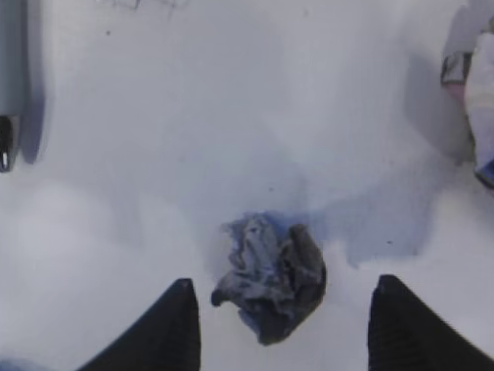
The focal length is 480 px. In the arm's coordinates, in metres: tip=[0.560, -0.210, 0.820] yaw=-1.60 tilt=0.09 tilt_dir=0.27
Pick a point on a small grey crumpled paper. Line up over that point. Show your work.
Small grey crumpled paper: pixel (270, 274)
Spot straight below the gripper: (280, 291)
Gap right in the image ≈ -0.002 m
Gap up in the image ≈ 0.005 m
Image right, in the arm's axes = (cos(yaw), sin(yaw)) = (cos(-1.60), sin(-1.60)) = (-0.029, -1.000)
Image up, in the arm's axes = (-sin(yaw), cos(yaw)) = (1.000, -0.029)
Move = gap right × image right + gap up × image up = -0.002 × (-0.029, -1.000) + 0.005 × (1.000, -0.029) = (0.005, 0.002) m
Goal = tip + move = (0.560, -0.210) + (0.005, 0.002) = (0.565, -0.208) m
Distance to move = √(0.005² + 0.002²) = 0.005 m
Lined up to begin with (within 0.02 m)? 0.005 < 0.02, so yes
